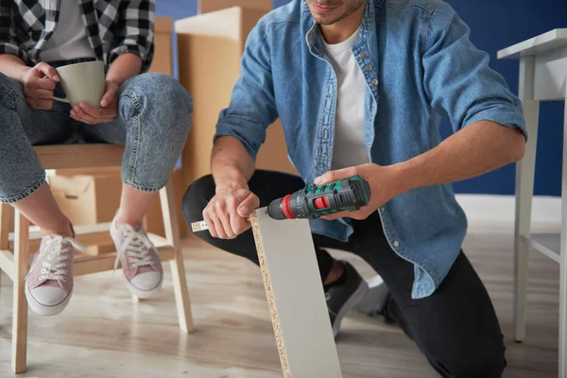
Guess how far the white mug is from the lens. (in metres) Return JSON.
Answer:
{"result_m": 2.20}
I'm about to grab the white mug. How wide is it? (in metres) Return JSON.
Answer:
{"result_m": 0.10}
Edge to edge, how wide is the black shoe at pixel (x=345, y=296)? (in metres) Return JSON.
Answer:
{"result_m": 0.09}
